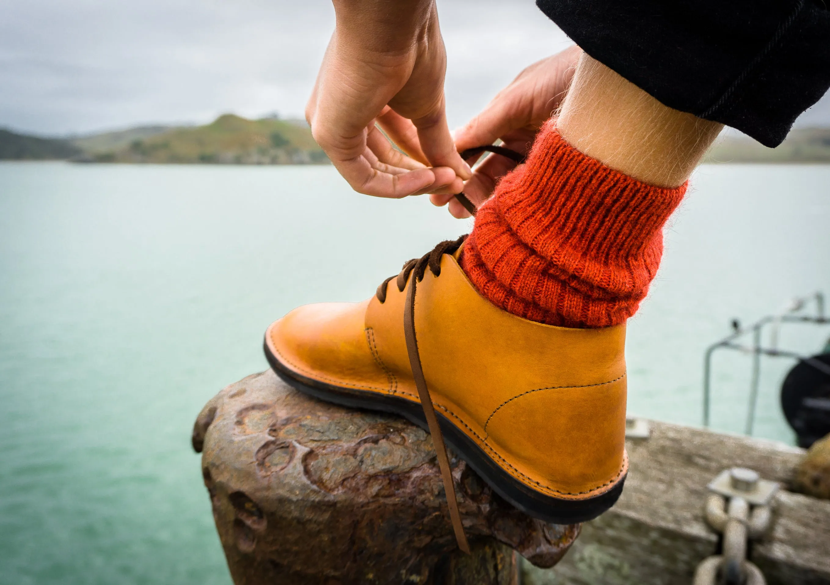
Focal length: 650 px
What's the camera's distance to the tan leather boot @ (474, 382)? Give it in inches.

19.8

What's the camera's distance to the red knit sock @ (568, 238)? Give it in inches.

17.5

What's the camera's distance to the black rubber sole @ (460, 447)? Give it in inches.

20.8

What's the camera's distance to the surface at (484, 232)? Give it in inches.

19.0

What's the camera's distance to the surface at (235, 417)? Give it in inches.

23.2

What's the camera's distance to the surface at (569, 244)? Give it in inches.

17.5

